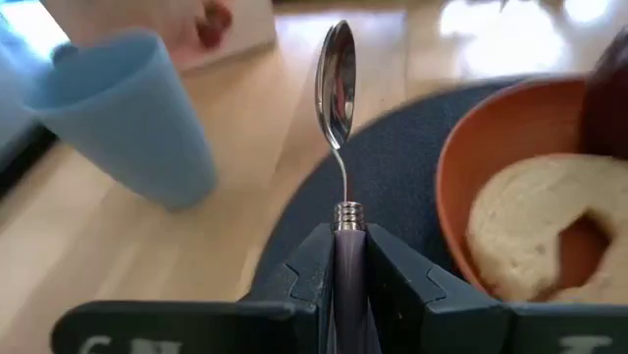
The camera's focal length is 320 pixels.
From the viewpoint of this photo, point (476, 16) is 33.3 cm away.
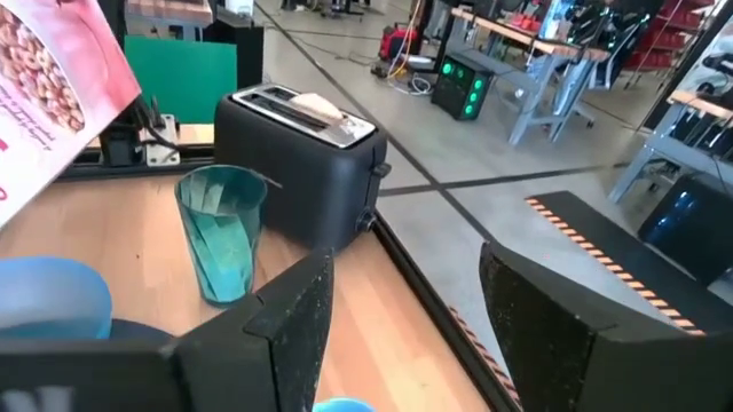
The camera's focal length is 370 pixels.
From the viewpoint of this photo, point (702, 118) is 229.2 cm away.
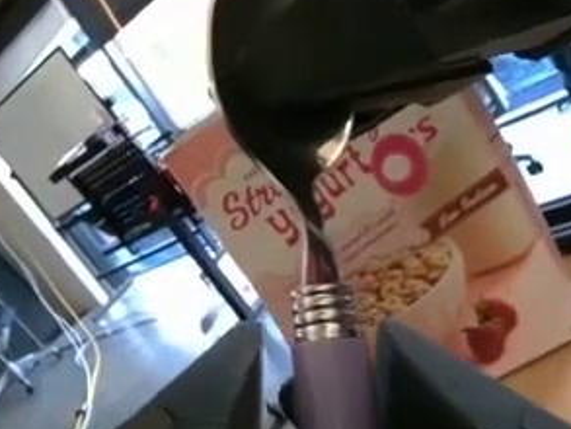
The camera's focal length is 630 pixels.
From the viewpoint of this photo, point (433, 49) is 12.9 cm away.
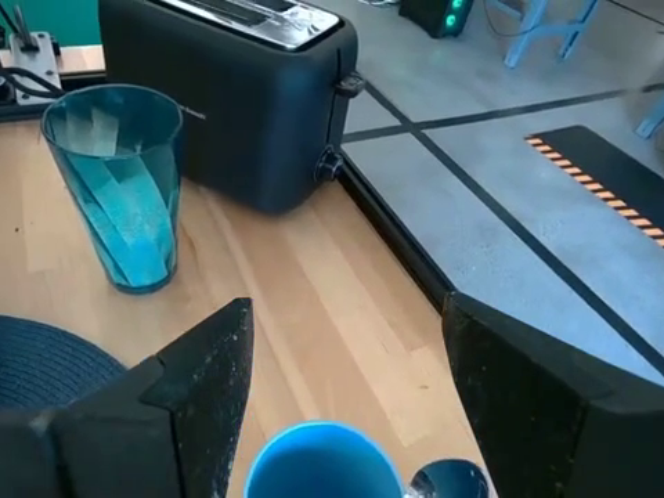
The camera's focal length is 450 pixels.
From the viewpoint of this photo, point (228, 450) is 8.5 cm away.
